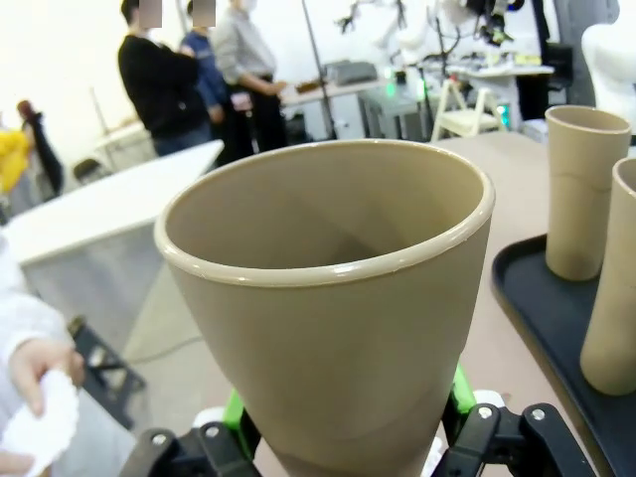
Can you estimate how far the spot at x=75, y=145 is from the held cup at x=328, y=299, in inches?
approximately 149.2 in

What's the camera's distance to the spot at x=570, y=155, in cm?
approximately 24.0 cm

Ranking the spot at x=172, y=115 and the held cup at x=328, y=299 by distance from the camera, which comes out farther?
the spot at x=172, y=115

